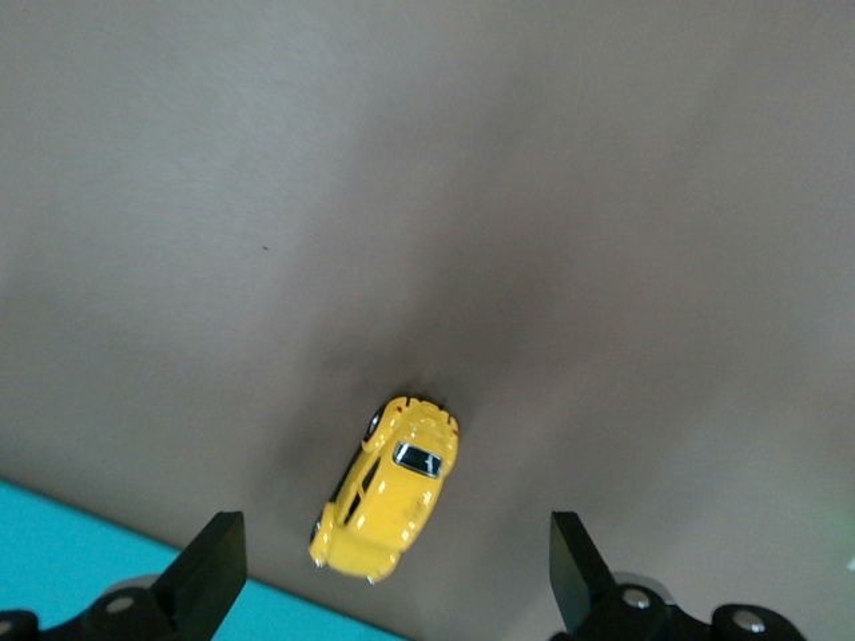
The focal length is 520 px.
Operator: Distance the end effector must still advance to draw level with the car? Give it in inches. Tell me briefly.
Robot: Roughly 3.5 inches ahead of the tips.
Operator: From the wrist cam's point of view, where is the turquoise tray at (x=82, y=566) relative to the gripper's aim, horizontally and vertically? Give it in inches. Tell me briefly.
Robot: 5.7 inches left and 2.0 inches down should do it.
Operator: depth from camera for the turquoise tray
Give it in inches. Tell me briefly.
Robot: Maybe 9.0 inches.
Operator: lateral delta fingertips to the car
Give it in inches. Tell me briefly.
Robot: Around 0.4 inches left.
